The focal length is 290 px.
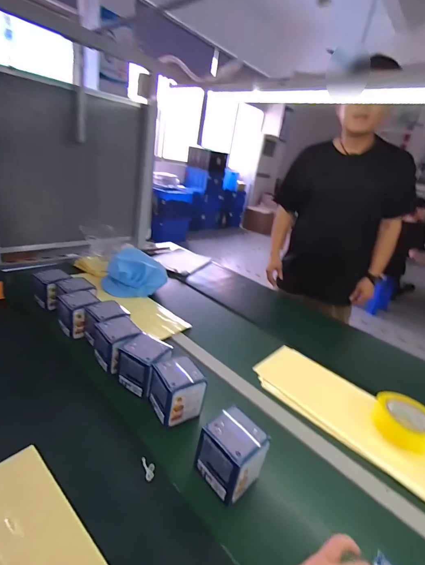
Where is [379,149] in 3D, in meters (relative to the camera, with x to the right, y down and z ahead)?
(0.650, -0.520, 1.119)

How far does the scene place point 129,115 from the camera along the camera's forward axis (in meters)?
1.167

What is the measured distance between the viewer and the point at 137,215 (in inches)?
53.81

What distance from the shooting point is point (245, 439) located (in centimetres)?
45.0

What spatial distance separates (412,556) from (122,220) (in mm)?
1327

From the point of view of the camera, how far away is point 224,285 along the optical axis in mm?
1255

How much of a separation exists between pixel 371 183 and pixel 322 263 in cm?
40.6

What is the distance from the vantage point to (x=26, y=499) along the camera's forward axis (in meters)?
0.422

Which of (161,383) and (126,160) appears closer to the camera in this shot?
(161,383)

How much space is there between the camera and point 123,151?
3.946 ft

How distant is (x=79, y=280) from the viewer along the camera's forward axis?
83.5 cm

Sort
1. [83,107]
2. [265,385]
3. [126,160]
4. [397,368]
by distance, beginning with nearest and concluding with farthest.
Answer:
1. [265,385]
2. [397,368]
3. [83,107]
4. [126,160]

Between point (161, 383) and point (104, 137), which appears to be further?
point (104, 137)

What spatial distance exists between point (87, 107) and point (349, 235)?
119.2 centimetres

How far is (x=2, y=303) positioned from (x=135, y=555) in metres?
0.771

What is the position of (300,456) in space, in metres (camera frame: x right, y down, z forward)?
(0.179, 0.357, 0.608)

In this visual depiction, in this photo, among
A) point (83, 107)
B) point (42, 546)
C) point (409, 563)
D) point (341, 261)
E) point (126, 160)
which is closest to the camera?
point (42, 546)

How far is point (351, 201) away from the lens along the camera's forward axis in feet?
4.136

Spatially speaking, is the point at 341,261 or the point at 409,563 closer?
the point at 409,563

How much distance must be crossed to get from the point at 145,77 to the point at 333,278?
119.3 cm

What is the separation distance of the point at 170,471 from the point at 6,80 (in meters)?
1.157

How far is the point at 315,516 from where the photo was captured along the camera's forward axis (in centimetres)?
56.8

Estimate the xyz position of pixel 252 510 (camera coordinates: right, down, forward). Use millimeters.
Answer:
(77, 436, 571)
